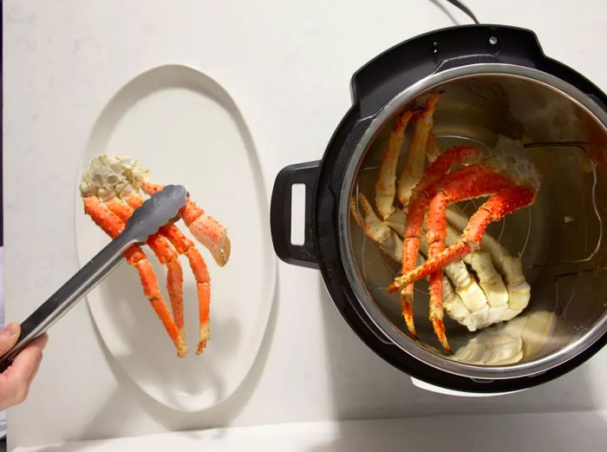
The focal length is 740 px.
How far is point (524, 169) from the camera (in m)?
0.69
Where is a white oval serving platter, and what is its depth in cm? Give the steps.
Position in the image: (226, 193)
Endpoints: (177, 65), (195, 409)
Size in pixels = √((195 − 177)² + (409 − 65)²) = 344 px
Physical size ≈ 35.7 cm
Depth = focal length × physical size / size in pixels = 740 × 35.7 / 344 = 76.8 cm
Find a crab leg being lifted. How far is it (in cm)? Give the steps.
Position in the image: (140, 266)
Endpoints: (92, 195), (186, 353)
Size in pixels = √((186 − 92)² + (353 − 195)²) = 184 px
Physical size ≈ 17.4 cm
Depth = focal length × physical size / size in pixels = 740 × 17.4 / 184 = 70.0 cm
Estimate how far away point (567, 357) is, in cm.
61.7
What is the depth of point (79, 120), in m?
0.77
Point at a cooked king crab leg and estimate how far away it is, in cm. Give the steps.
Position in the image: (199, 224)
Endpoints: (101, 154), (208, 335)
Size in pixels = √((208 − 101)² + (335 − 154)²) = 210 px
Physical size ≈ 19.9 cm
Depth = focal length × physical size / size in pixels = 740 × 19.9 / 210 = 70.1 cm
